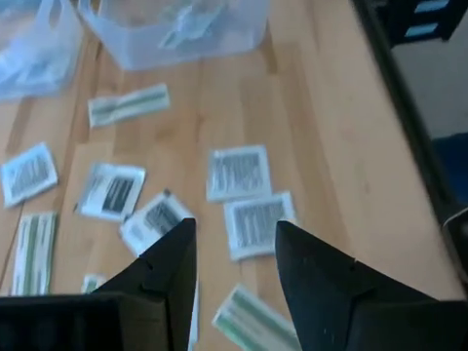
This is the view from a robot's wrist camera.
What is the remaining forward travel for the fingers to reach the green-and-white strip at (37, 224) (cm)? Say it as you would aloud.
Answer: sixteen centimetres
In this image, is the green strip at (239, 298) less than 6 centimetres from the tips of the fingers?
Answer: no
